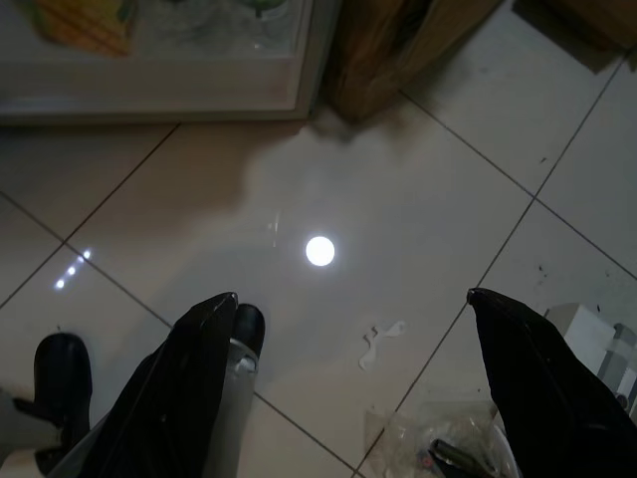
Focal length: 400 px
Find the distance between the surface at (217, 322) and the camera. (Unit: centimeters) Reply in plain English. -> The estimated depth of the surface at (217, 322) from the camera is 9.8 cm.
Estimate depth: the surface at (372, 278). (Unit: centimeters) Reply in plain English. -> The range from the camera to the surface at (372, 278) is 65.6 cm.
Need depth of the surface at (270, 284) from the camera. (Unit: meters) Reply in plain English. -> The surface at (270, 284) sits 0.631 m from the camera.
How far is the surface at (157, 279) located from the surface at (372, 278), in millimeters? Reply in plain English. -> Measured point to point, the surface at (157, 279) and the surface at (372, 278) are 332 mm apart.
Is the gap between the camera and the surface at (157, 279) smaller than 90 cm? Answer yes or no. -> Yes
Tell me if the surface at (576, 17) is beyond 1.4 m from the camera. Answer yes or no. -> No
